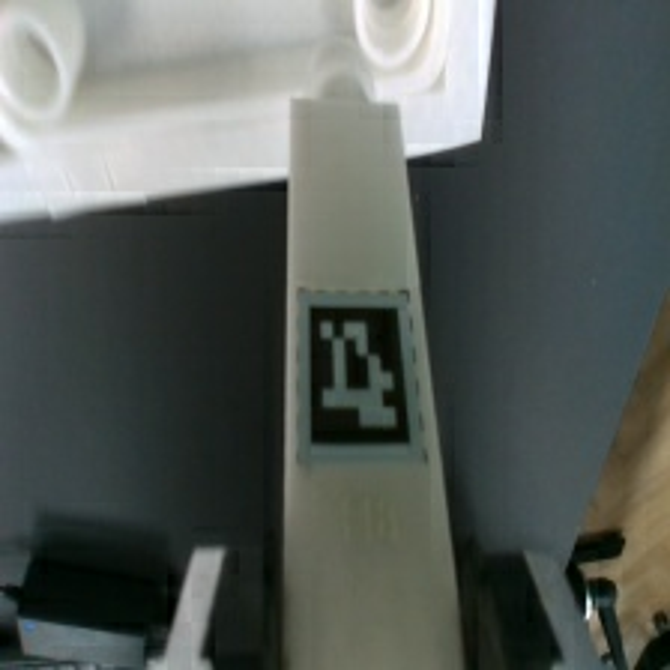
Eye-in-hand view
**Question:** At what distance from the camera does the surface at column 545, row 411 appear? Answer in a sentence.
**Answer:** The depth is 385 mm.

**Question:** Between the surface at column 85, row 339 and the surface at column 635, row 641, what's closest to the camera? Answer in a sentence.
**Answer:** The surface at column 85, row 339 is closest.

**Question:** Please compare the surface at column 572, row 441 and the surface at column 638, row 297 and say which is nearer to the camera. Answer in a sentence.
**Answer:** That would be the surface at column 638, row 297.

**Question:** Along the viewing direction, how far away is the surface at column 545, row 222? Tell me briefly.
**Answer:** 303 mm.

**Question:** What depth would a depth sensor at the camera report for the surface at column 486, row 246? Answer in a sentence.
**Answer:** The depth is 309 mm.

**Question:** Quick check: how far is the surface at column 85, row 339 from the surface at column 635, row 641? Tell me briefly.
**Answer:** Looks like 2834 mm.

